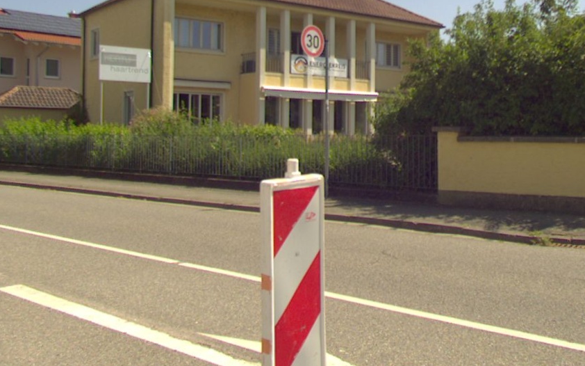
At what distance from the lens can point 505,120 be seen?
11.3 metres

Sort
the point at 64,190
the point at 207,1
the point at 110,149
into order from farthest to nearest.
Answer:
the point at 207,1 > the point at 110,149 > the point at 64,190

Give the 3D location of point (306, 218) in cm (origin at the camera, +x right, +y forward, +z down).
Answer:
(25, 1151, 55)

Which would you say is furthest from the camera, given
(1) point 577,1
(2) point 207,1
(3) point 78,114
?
(3) point 78,114

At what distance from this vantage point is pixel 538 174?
1078 centimetres

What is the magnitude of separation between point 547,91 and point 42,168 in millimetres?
17360

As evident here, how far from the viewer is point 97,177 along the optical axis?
66.3 ft

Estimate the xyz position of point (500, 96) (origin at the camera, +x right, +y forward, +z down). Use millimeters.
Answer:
(3455, 11207, -1390)

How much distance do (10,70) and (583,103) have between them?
46.4 metres

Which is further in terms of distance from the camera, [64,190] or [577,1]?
[64,190]

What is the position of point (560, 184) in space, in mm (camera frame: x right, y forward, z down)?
(4179, 10588, 20)

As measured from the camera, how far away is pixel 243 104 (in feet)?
98.1

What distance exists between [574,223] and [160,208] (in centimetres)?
739

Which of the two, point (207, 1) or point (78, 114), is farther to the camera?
point (78, 114)

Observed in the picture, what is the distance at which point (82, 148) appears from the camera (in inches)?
849

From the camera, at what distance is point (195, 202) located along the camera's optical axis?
13.7 metres

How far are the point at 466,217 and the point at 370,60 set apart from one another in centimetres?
2257

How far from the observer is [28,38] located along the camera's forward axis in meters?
38.8

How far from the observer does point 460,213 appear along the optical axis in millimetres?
10853

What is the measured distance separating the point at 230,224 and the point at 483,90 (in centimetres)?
473

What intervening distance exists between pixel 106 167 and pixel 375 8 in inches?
705

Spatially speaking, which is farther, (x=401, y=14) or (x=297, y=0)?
(x=401, y=14)

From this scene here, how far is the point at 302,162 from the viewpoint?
1494 cm
